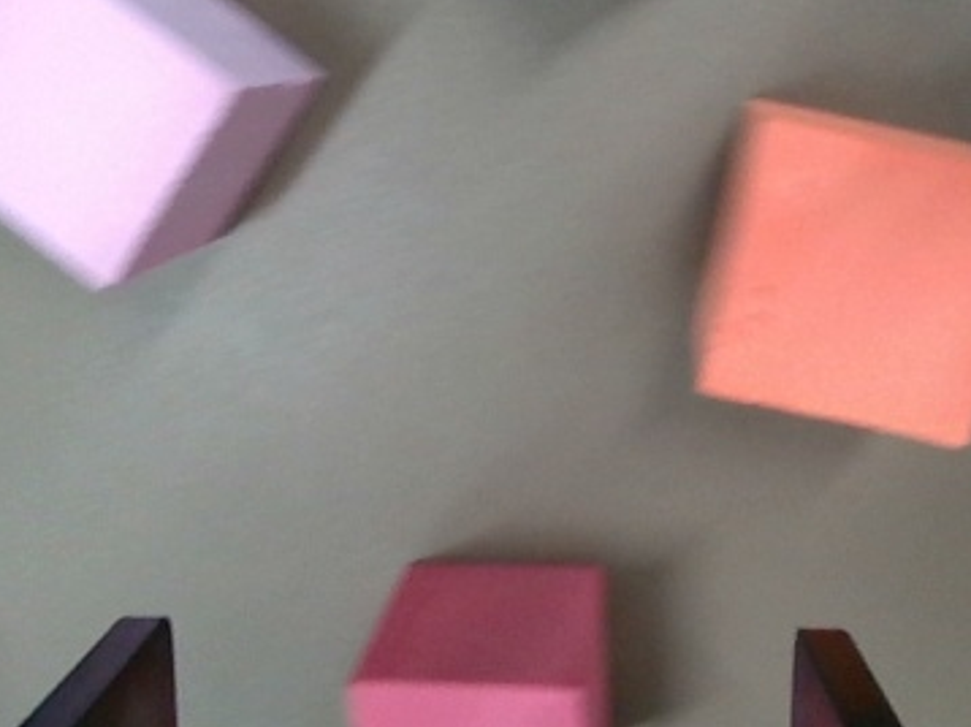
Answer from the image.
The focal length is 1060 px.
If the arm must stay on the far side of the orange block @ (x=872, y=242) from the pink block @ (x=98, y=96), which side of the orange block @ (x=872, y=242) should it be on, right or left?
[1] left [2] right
[2] right
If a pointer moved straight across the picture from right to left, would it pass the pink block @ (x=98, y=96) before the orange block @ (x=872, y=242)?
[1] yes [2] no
[2] no
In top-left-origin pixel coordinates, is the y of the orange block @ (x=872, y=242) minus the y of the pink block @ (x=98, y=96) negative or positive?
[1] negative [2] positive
[2] positive
